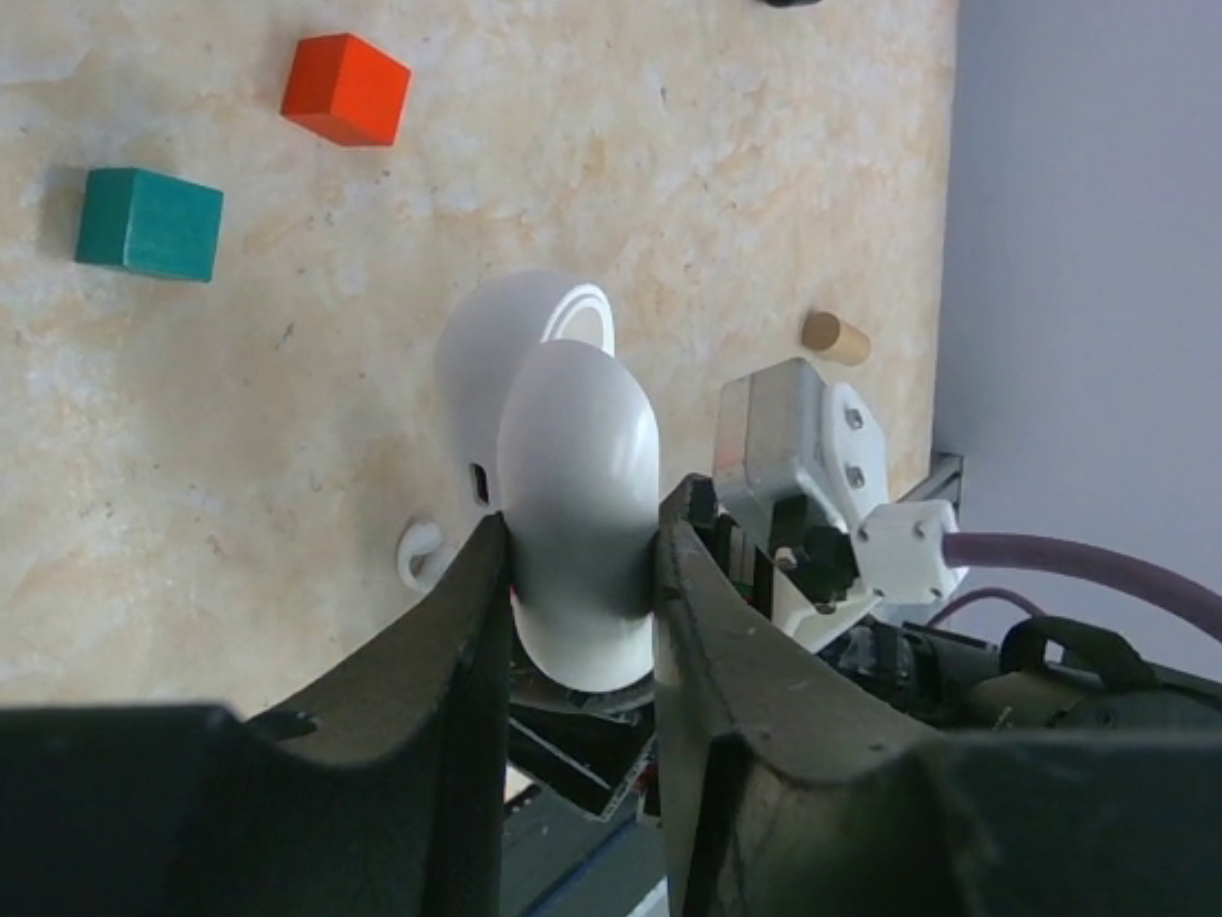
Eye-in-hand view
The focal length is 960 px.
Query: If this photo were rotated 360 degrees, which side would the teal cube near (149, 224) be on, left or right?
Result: left
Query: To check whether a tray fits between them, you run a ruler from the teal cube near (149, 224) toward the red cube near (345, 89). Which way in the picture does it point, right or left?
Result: right
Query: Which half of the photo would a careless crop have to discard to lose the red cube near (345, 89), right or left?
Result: left
